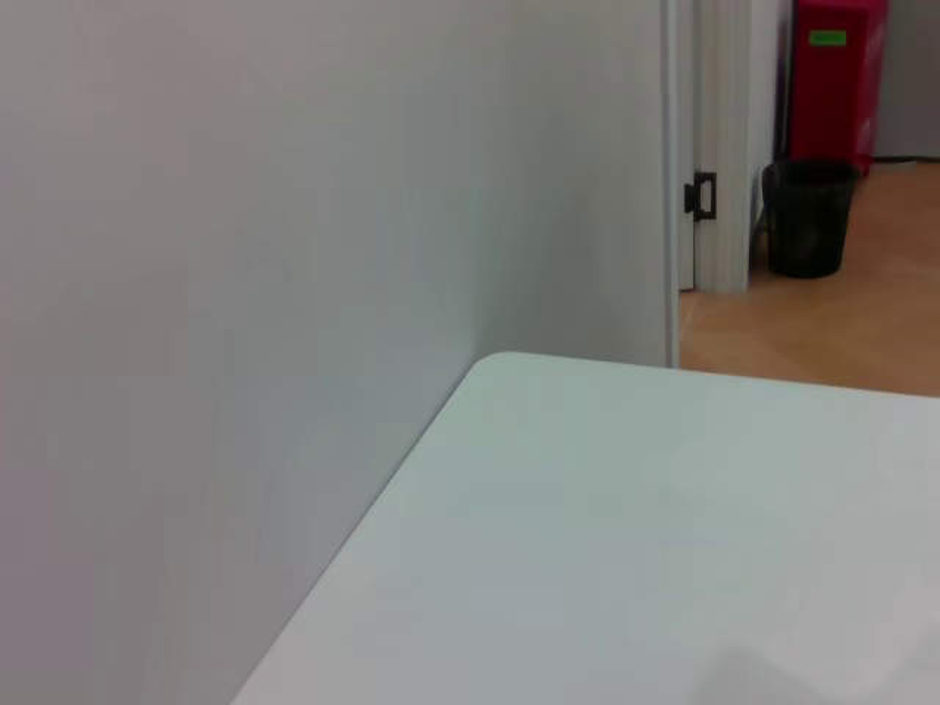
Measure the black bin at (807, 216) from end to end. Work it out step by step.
Actual span ≈ 34.2 cm
Endpoints: (810, 160), (810, 278)
Apparent span = 278 - 160 = 118 px
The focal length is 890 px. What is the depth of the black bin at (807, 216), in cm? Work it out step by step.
Depth = focal length × actual span / apparent span = 890 × 34.2 / 118 = 257.9 cm
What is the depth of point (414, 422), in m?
0.667
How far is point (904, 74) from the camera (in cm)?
298.5
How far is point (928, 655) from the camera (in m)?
0.449
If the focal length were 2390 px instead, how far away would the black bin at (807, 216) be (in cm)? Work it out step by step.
Depth = focal length × actual span / apparent span = 2390 × 34.2 / 118 = 692.7 cm
